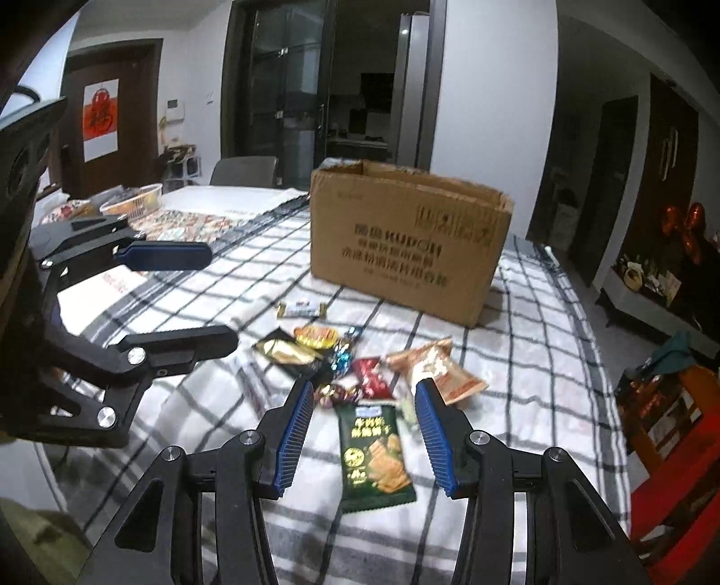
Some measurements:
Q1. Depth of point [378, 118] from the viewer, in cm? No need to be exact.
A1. I'd estimate 313 centimetres.

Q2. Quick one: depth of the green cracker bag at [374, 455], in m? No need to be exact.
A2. Estimated at 0.18 metres.

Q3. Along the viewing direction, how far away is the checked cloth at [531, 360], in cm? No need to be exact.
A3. I'd say 29 centimetres.

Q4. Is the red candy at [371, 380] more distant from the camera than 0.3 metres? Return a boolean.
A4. False

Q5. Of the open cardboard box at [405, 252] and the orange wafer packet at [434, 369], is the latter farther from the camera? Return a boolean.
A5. False

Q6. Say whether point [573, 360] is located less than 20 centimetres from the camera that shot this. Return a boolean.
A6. False

